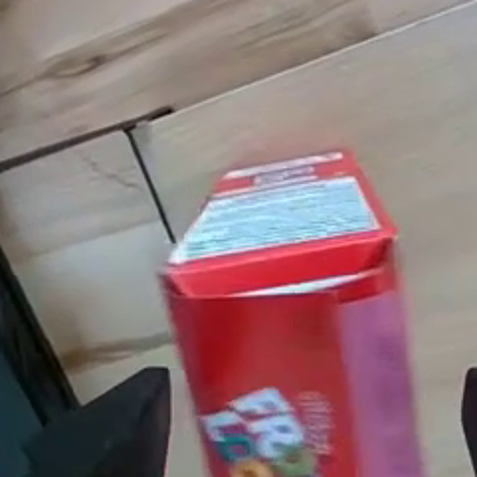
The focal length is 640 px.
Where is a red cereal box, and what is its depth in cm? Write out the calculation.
Position in the image: (303, 373)
Endpoints: (190, 392), (408, 362)
Span in the image = sqrt((408 - 190)^2 + (392 - 362)^2) = 220 px
True span ≈ 3.7 cm
Distance from the camera = focal length * true span / span in the image = 640 * 3.7 / 220 = 10.8 cm
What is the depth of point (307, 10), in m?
0.25
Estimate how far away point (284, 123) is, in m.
0.22
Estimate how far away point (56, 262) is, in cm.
28.9
